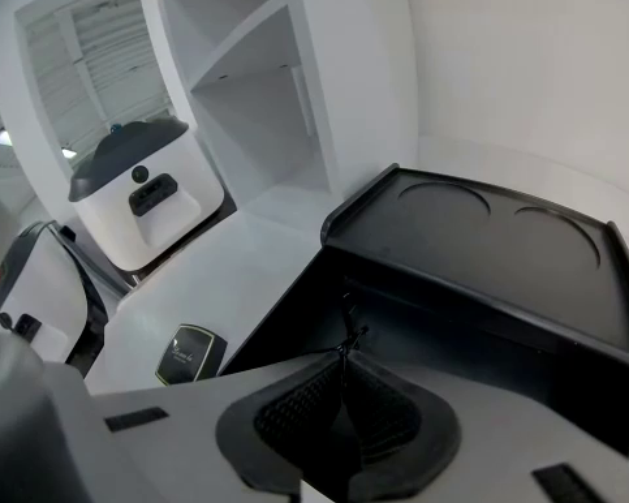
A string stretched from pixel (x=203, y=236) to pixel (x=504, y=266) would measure 0.446 meters.
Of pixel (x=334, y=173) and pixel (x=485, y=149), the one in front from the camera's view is pixel (x=334, y=173).
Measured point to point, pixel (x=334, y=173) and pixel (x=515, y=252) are 0.159 meters apart.
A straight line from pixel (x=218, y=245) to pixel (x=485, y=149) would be 0.466 meters long.
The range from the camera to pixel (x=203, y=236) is 0.377 meters.
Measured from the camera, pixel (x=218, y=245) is 0.333 meters away.
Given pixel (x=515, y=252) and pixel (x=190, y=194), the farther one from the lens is pixel (x=190, y=194).
